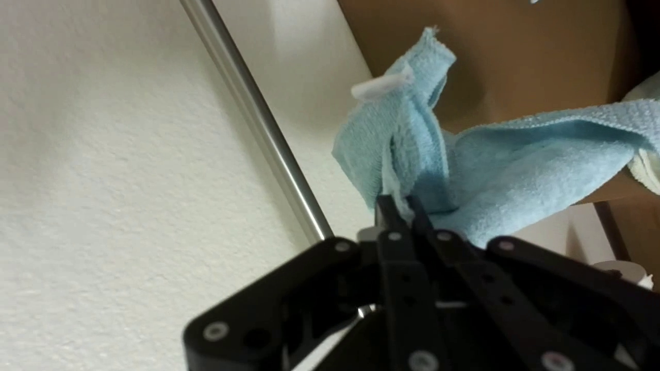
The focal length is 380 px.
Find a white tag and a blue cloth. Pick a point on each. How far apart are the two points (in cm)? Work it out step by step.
White tag: pixel (379, 86), depth ≈ 16.0 cm
Blue cloth: pixel (516, 174), depth ≈ 17.2 cm
Offset across the image ≈ 7.4 cm
Depth offset = 17.2 − 16.0 = 1.2 cm
Total distance = √(offset across the image² + depth offset²) = √(7.4² + 1.2²) = 7.5 cm
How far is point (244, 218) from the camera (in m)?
0.32
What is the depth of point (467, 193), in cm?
17.8
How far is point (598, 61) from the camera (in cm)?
46.6
